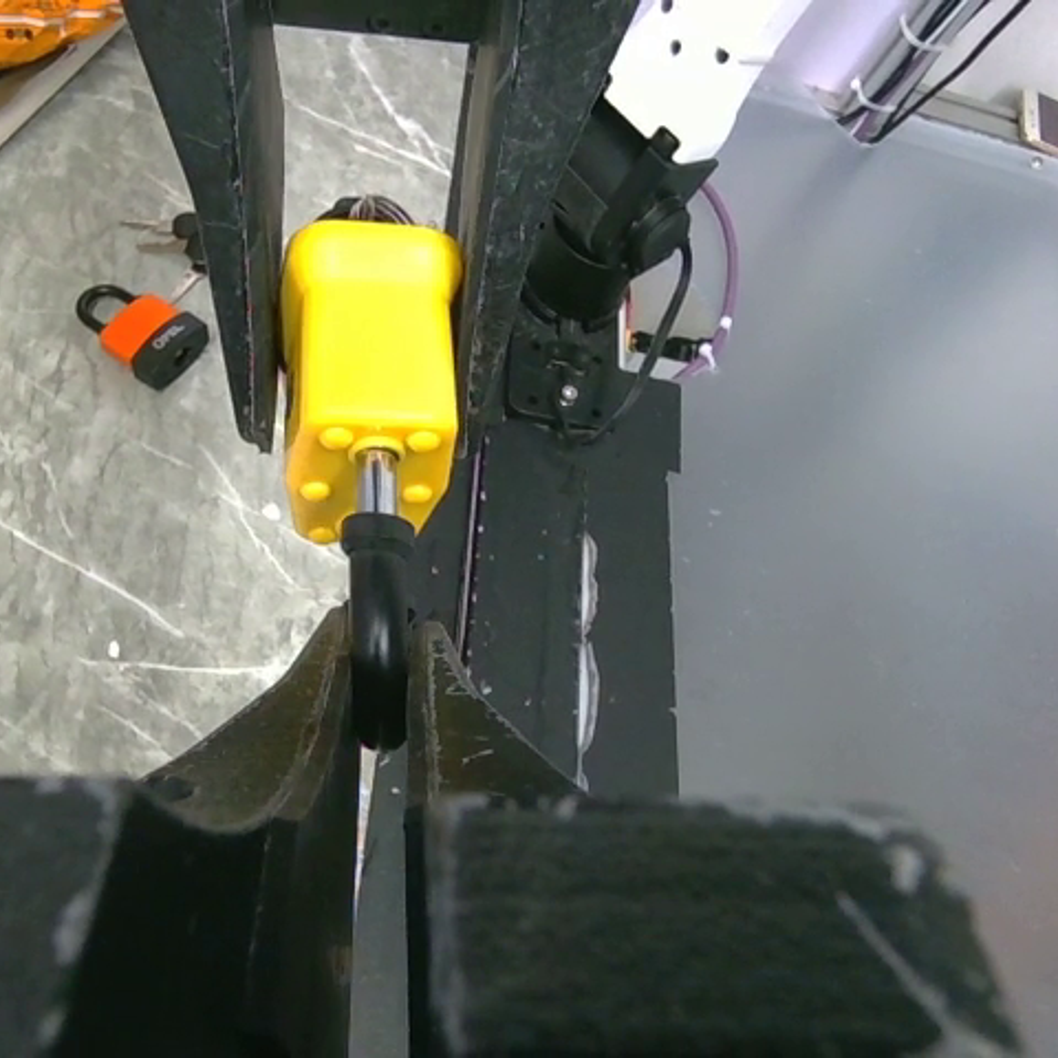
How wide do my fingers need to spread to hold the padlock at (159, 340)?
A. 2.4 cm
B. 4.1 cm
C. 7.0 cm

B.

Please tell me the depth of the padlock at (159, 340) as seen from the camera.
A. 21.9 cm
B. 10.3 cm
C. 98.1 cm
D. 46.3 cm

D.

